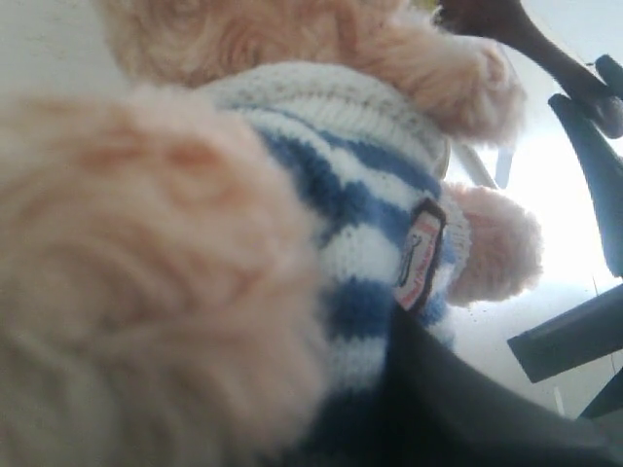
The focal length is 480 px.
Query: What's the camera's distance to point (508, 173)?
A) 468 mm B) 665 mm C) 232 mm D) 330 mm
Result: B)
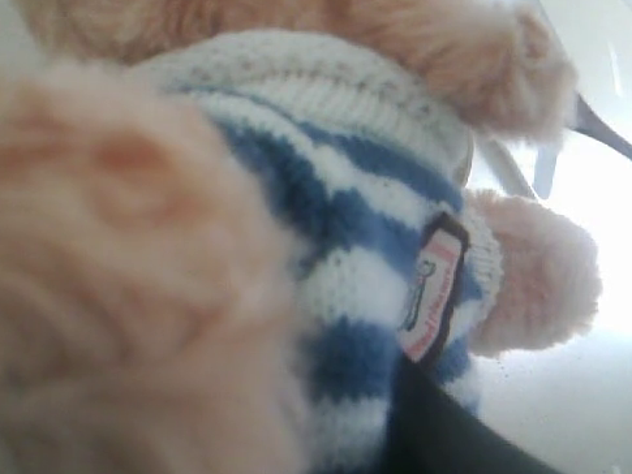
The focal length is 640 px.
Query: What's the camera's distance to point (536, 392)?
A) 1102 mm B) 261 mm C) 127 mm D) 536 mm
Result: D)
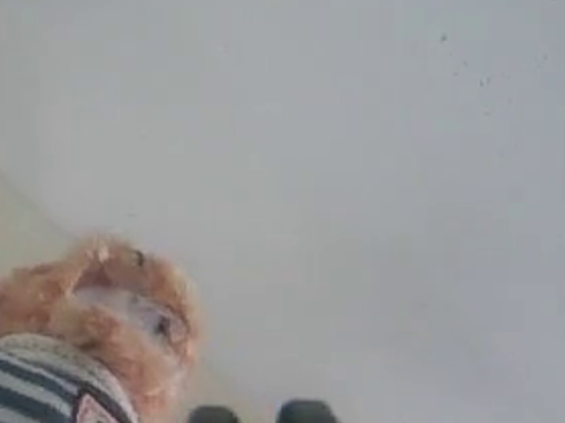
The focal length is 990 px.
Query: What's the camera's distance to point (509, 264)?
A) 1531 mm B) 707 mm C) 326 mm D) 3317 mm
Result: B)
